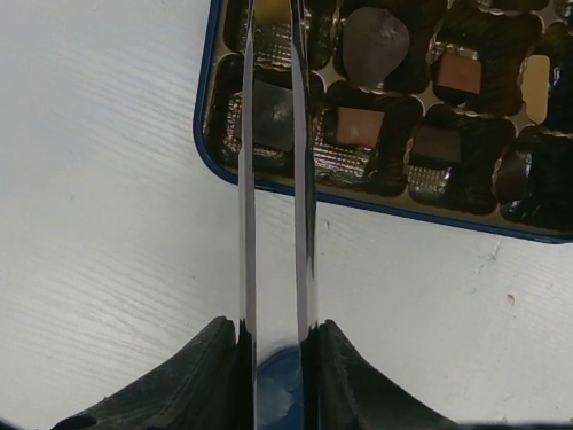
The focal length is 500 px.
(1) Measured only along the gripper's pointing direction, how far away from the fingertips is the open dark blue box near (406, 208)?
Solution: Around 72 millimeters forward.
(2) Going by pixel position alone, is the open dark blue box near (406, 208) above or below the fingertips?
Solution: In the image, the open dark blue box near (406, 208) is above the fingertips.
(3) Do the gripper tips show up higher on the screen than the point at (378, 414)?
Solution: Yes.
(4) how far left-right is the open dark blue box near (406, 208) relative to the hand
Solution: I'd say 52 millimeters to the right.
